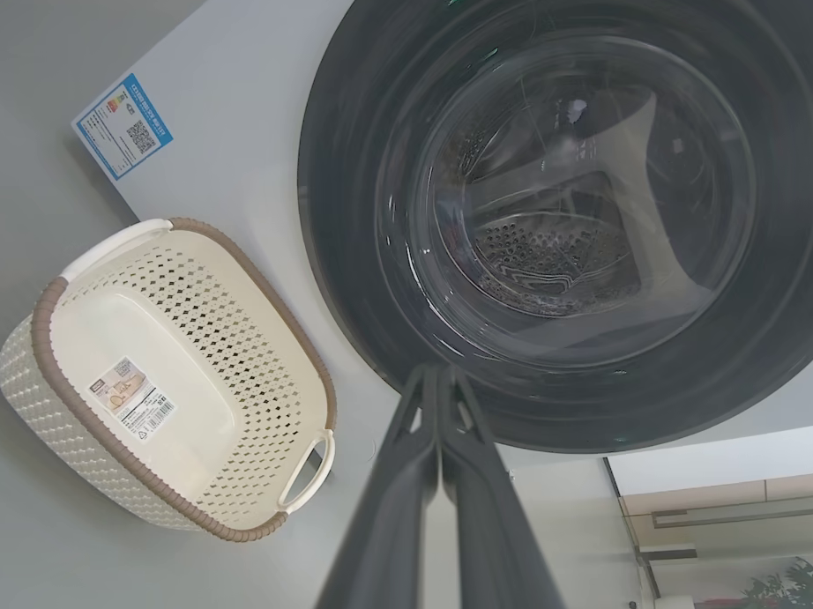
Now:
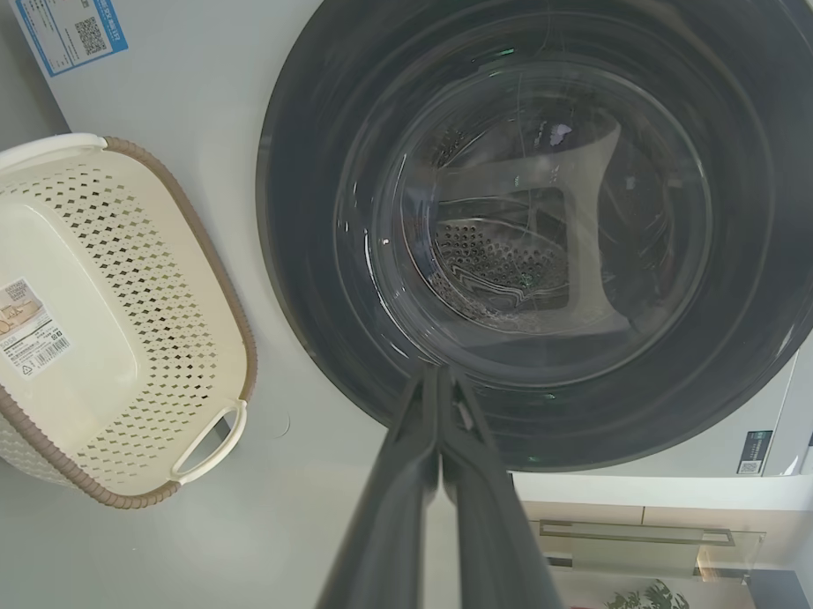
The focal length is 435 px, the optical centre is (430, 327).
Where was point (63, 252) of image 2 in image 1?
[154, 328]
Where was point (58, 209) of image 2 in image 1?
[144, 291]
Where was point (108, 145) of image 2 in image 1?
[173, 226]
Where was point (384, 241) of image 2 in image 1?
[426, 250]
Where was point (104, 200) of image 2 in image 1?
[179, 275]
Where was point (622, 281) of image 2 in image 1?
[672, 240]
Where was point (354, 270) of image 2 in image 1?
[401, 281]
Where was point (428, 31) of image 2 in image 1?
[426, 51]
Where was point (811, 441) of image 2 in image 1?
out of view
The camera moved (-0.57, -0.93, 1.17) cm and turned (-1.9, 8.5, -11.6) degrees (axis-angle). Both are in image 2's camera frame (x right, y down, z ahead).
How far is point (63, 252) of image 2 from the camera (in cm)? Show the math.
Match in image 1: (154, 328)
Lens distortion: too large to triangulate
Depth ≈ 38.2 cm
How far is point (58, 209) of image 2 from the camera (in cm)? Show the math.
Match in image 1: (144, 291)
Lens distortion: too large to triangulate
Depth ≈ 35.7 cm
